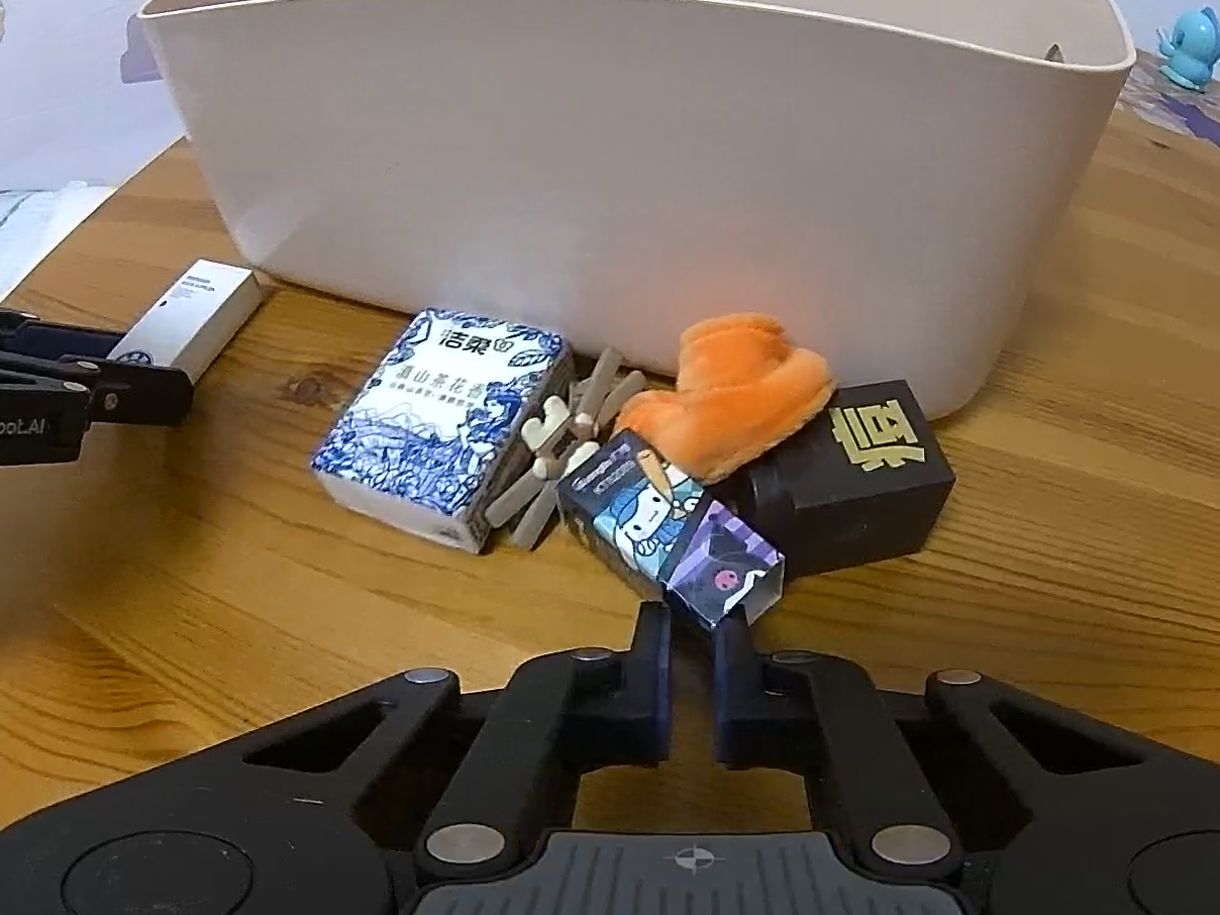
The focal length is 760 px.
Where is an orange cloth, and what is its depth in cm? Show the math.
Location: (745, 386)
Opposite edges: (676, 465), (783, 332)
Apparent size = √((783 − 676)² + (465 − 332)²) = 171 px
Actual size ≈ 3.7 cm
Depth = focal length × actual size / apparent size = 760 × 3.7 / 171 = 16.4 cm
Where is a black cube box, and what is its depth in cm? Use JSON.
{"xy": [857, 487], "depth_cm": 16.2}
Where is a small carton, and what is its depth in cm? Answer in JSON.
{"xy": [633, 505], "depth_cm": 16.2}
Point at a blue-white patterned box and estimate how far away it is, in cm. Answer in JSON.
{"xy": [425, 445], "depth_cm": 17.6}
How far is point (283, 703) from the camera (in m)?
0.155
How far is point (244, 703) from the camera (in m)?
0.153
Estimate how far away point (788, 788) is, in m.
0.150
